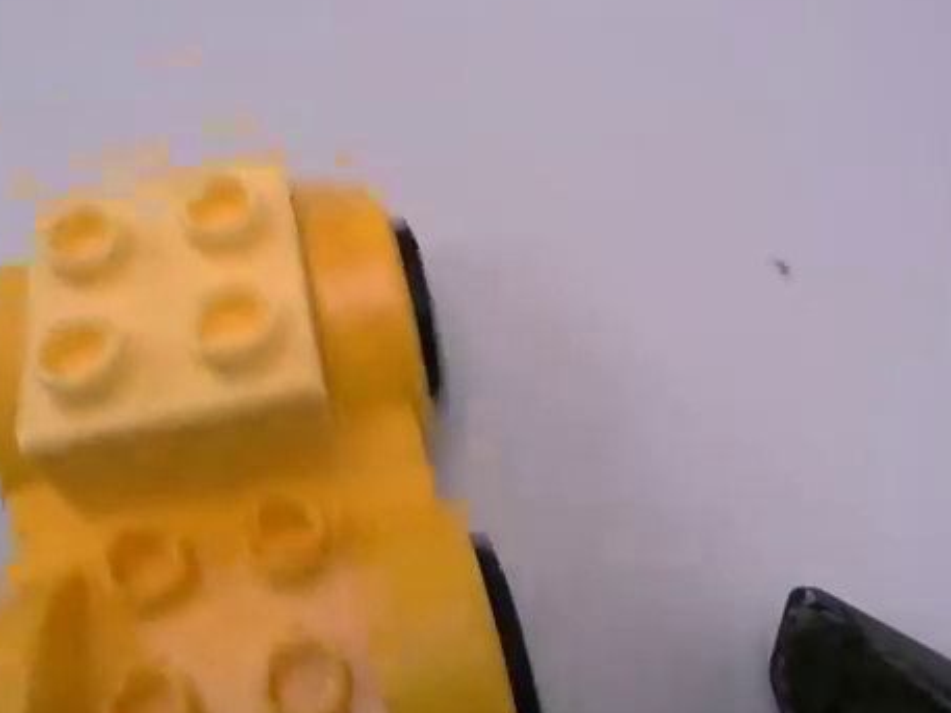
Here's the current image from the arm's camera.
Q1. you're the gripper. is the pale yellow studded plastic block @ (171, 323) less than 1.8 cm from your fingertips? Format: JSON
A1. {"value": false}

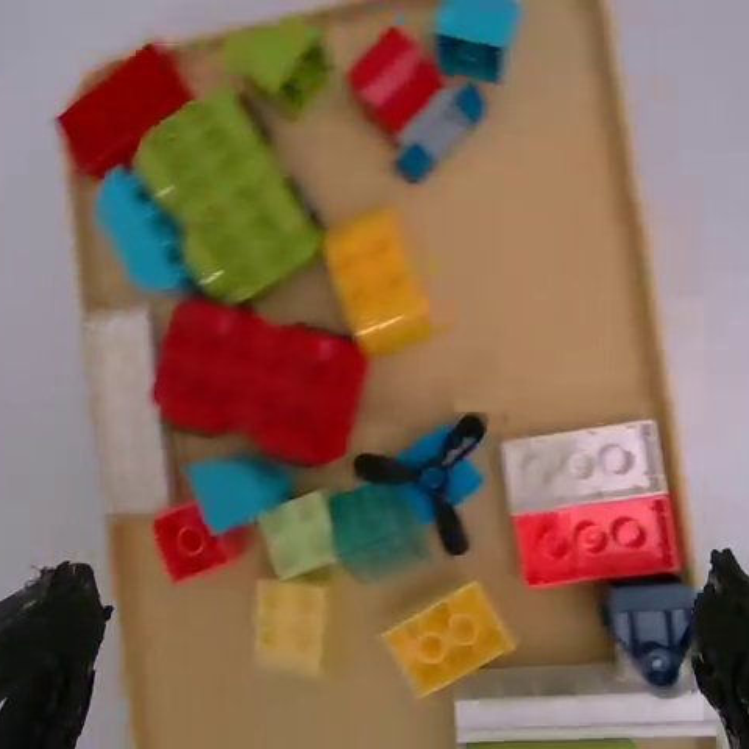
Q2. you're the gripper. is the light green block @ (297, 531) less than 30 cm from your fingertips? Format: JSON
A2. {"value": true}

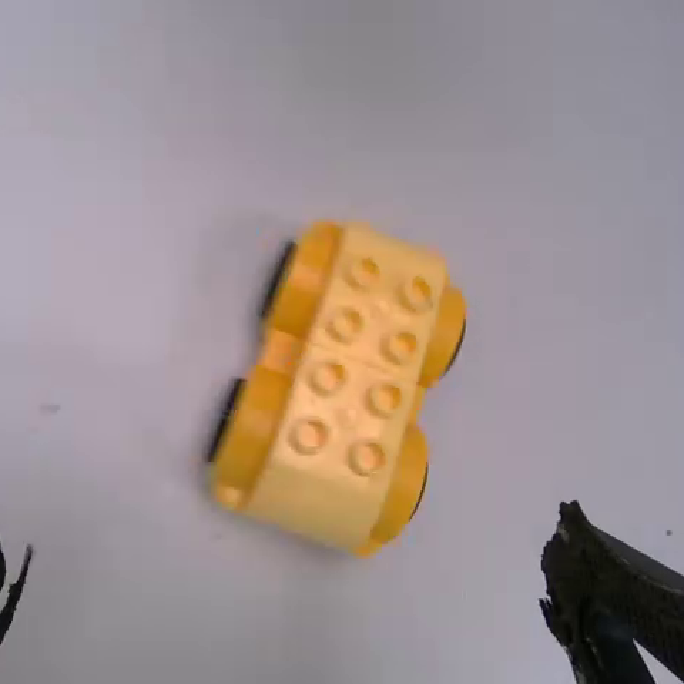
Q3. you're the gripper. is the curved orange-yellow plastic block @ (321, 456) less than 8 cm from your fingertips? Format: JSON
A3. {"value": true}

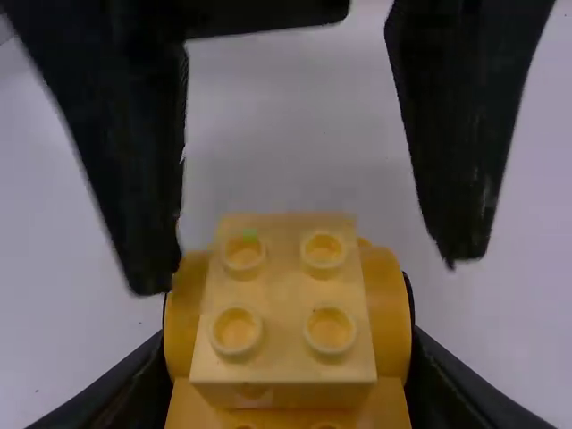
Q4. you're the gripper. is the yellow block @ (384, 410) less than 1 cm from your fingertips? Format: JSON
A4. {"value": false}

